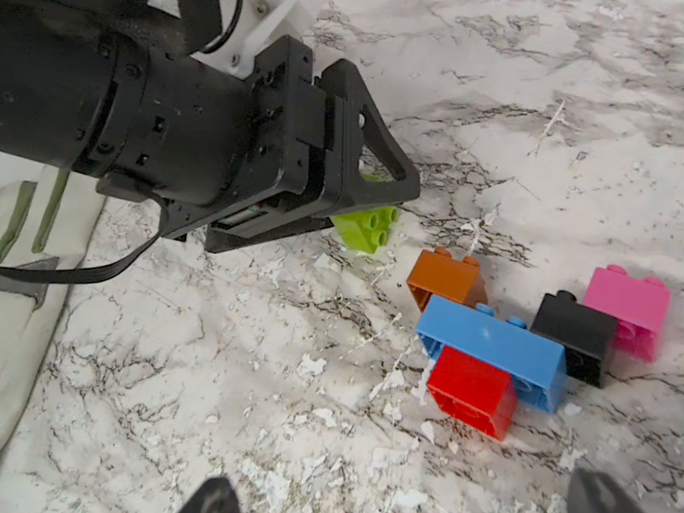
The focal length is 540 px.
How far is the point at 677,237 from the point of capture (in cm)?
25.8

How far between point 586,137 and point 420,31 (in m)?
0.168

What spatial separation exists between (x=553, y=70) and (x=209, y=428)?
0.293m

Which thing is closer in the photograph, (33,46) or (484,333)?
(33,46)

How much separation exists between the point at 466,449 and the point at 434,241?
0.355ft

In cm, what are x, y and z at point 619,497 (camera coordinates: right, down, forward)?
(4.5, 3.6, 8.7)

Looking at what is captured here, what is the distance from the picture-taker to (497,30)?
15.06 inches

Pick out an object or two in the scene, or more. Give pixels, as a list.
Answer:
- thin black cable (49, 275)

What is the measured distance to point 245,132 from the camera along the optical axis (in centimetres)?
20.6

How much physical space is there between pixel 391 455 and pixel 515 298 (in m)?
0.094

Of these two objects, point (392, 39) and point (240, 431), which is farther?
point (392, 39)

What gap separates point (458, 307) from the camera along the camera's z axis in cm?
24.7

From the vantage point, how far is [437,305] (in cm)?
25.1

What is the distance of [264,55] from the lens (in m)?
0.221

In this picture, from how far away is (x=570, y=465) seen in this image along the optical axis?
0.228 m

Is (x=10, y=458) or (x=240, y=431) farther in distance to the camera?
(x=10, y=458)

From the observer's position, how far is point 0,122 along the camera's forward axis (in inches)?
6.44

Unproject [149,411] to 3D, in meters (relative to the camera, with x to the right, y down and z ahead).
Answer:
(-0.104, 0.078, 0.320)
